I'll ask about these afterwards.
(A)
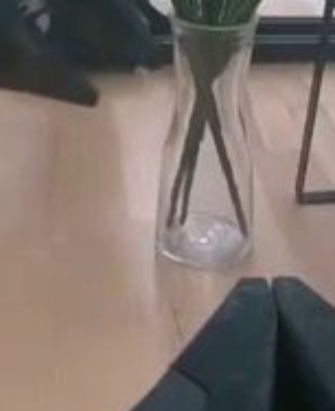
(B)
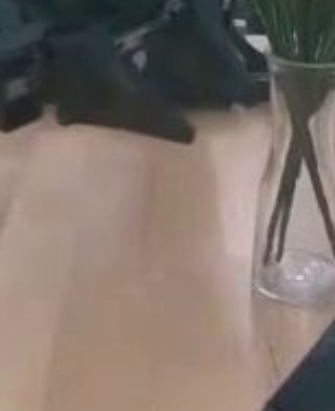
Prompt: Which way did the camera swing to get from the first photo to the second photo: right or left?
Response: Left.

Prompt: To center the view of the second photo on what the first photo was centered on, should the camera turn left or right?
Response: Right.

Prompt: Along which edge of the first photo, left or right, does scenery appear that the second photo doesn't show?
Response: Right.

